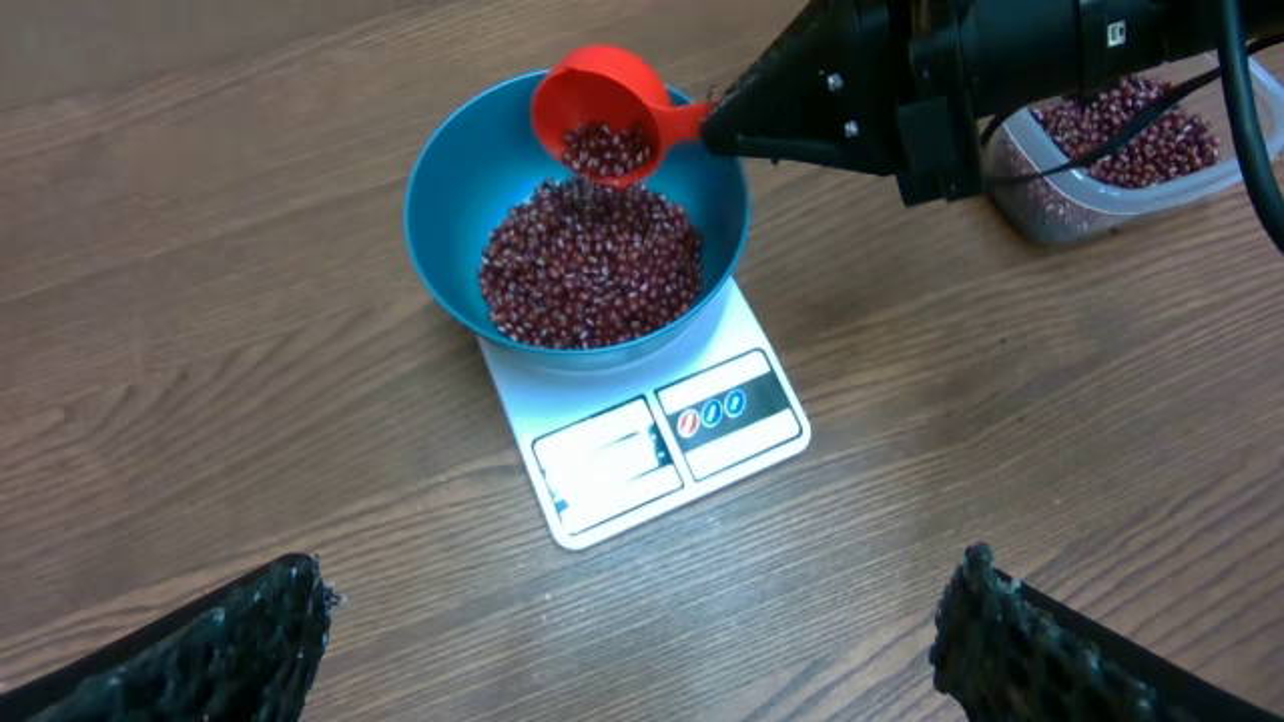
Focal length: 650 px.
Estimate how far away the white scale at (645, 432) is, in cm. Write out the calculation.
Physical size ~ 15.1 cm
Edge pixels: (519, 450), (771, 349)
Size in the image = sqrt((771 - 519)**2 + (450 - 349)**2) = 271 px
Distance = focal length * physical size / size in the image = 650 * 15.1 / 271 = 36.2 cm
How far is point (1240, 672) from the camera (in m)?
0.332
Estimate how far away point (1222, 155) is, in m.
0.412
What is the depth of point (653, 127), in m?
0.285
